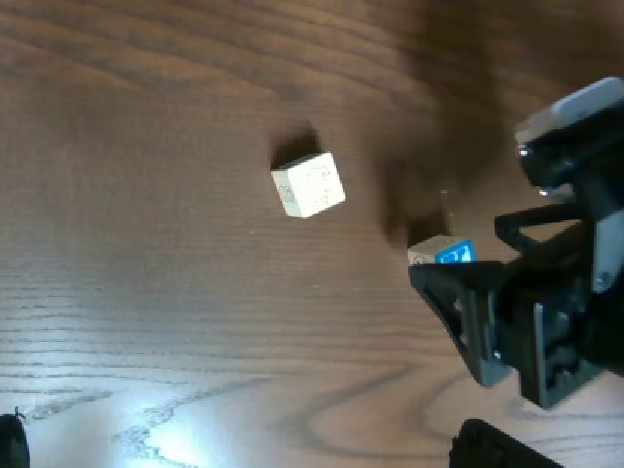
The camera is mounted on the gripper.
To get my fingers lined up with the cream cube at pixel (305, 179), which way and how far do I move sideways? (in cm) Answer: right: 3.7
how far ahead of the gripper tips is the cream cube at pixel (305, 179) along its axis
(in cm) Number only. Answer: 20.5
